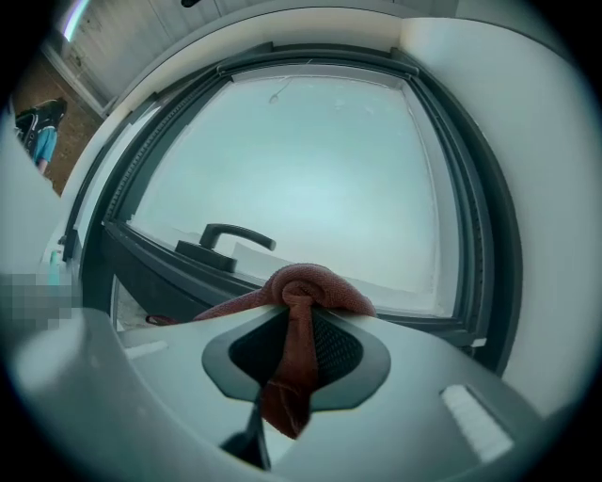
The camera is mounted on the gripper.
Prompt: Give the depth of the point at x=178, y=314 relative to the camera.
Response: 136 mm.

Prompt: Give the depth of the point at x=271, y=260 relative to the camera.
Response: 212 mm.

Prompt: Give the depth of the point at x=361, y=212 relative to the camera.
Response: 222 mm.

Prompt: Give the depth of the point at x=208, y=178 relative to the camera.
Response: 271 mm.

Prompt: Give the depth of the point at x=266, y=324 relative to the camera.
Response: 72 mm.

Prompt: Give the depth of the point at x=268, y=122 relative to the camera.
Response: 304 mm.

